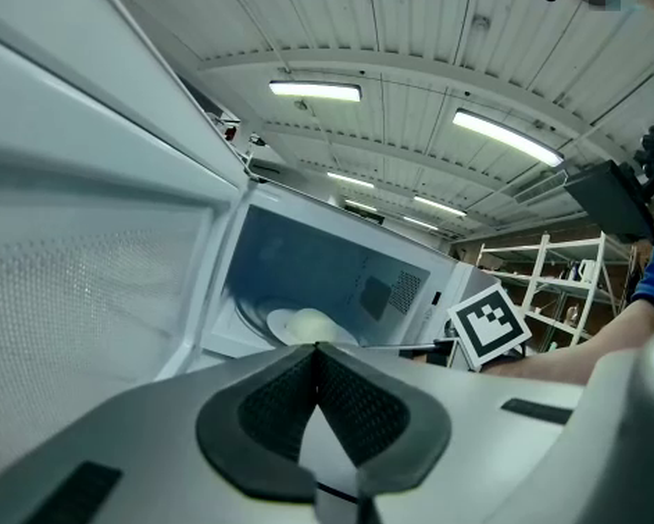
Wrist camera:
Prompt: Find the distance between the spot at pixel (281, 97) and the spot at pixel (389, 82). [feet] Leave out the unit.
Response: 6.0

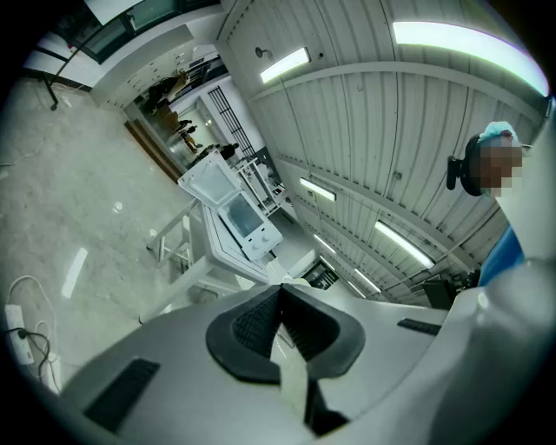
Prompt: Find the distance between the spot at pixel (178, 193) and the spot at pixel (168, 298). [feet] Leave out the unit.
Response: 8.5

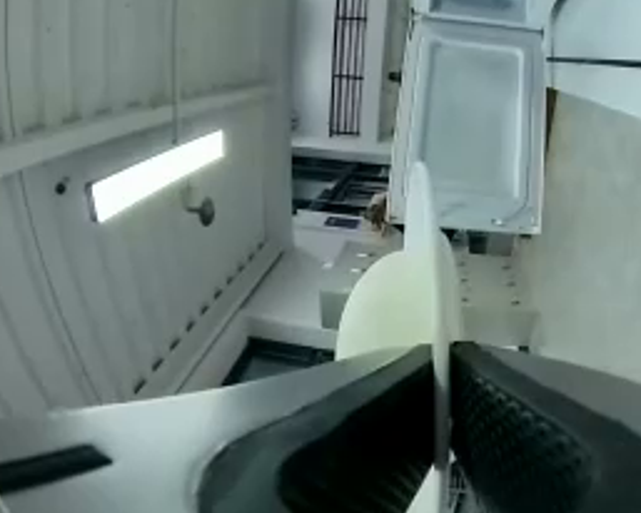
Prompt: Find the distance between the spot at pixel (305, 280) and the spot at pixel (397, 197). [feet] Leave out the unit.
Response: 12.3

